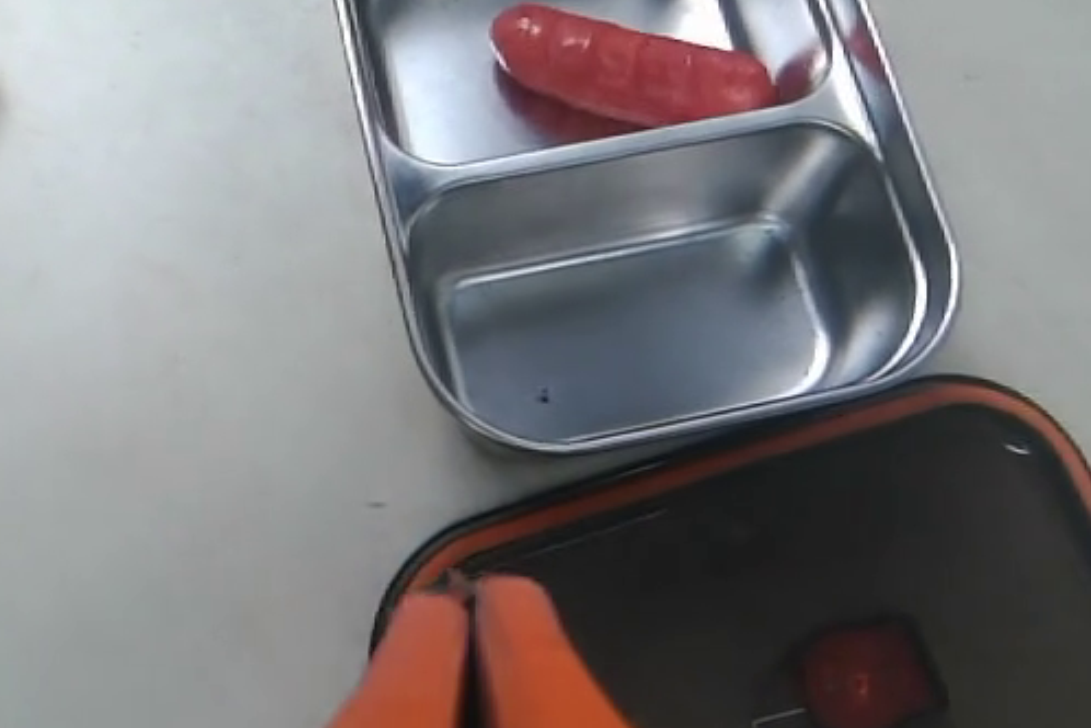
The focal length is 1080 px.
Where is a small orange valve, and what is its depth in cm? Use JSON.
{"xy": [864, 683], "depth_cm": 31.1}
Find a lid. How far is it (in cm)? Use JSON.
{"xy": [1008, 551], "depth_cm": 33.2}
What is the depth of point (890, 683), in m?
0.312
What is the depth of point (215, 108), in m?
0.379
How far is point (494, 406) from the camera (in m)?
0.343
